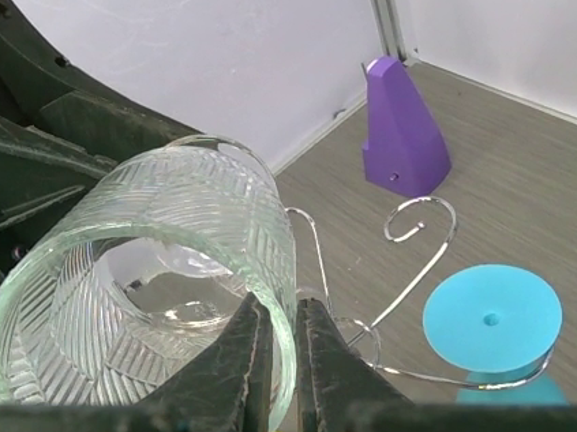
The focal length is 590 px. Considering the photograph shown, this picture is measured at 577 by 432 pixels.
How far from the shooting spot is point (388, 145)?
82.6cm

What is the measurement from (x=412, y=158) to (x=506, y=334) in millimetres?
518

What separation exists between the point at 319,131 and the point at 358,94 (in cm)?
10.4

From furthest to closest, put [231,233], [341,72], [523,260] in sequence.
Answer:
[341,72]
[523,260]
[231,233]

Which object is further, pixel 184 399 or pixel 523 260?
pixel 523 260

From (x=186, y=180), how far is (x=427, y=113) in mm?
709

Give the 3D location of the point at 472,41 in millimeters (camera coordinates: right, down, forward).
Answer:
(297, -280, 953)

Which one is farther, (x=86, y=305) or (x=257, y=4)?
(x=257, y=4)

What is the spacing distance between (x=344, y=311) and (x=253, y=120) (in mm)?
399

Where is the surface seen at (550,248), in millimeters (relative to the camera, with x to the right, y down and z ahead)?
(331, 41, 736)

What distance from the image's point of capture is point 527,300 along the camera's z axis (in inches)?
13.02

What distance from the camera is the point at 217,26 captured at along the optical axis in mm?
900

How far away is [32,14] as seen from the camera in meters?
0.742

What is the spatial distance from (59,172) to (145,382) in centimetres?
9.3

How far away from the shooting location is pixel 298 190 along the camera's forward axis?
959 mm

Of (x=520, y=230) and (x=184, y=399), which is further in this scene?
(x=520, y=230)

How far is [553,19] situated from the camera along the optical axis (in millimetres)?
801

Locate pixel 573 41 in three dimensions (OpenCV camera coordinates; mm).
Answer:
(385, -235, 795)

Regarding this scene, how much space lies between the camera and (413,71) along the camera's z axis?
41.92 inches

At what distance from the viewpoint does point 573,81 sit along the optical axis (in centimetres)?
83.9

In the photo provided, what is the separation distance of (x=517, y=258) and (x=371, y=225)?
21.0 centimetres

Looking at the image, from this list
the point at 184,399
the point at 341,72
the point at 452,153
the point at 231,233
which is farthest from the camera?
the point at 341,72

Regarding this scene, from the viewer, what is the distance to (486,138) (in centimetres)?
89.9
